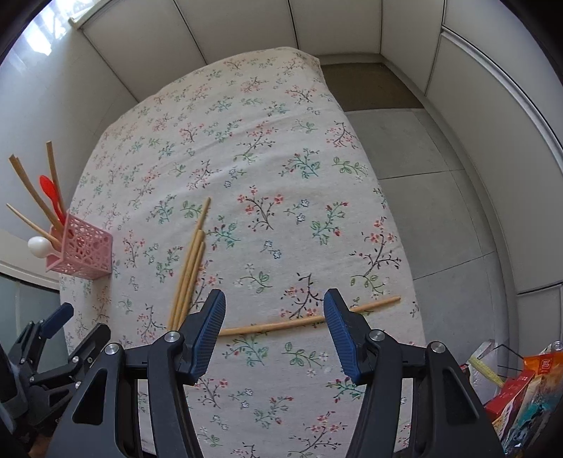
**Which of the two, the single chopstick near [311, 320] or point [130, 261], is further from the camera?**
point [130, 261]

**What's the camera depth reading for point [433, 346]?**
roughly 6.2 centimeters

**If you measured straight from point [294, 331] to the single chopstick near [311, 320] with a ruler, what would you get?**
roughly 2.0 centimeters

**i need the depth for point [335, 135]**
roughly 27.0 centimeters

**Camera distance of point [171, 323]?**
roughly 21.7 centimeters

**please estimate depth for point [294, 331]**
roughly 20.0 centimeters

